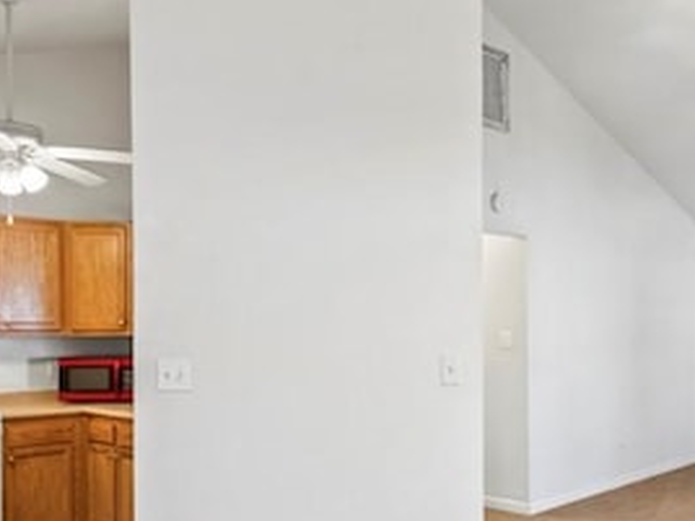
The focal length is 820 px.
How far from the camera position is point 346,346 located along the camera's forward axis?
9.52 feet

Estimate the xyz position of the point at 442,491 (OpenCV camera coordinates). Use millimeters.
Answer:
(344, 834, 2886)

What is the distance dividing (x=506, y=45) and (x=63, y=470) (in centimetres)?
408

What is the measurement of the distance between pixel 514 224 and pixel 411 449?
3241 millimetres

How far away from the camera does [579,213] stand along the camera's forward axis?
6.48 m

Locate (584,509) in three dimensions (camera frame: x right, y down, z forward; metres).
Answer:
(1.78, 1.87, 5.96)

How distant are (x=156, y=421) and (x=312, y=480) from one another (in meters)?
0.58

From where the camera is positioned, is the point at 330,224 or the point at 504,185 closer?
the point at 330,224

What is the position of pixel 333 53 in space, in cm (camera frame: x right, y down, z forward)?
(-5, -73, 296)

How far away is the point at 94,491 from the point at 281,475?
2.39 m

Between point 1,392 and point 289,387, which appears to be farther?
point 1,392

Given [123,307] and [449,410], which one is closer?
[449,410]

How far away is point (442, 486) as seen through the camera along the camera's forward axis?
2.89 metres

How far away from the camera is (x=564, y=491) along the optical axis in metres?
6.12

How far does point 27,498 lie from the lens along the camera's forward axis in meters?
4.63

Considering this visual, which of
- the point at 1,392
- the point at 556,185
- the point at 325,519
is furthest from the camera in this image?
the point at 556,185

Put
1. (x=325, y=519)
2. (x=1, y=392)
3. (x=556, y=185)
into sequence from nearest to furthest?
(x=325, y=519) → (x=1, y=392) → (x=556, y=185)

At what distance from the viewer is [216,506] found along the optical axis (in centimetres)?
281

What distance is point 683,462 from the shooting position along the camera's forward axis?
774 centimetres

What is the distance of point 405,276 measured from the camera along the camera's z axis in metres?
2.93

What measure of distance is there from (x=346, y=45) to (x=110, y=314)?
3.06 meters

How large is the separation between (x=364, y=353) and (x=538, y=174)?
3.56m

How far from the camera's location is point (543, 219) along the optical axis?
611 cm
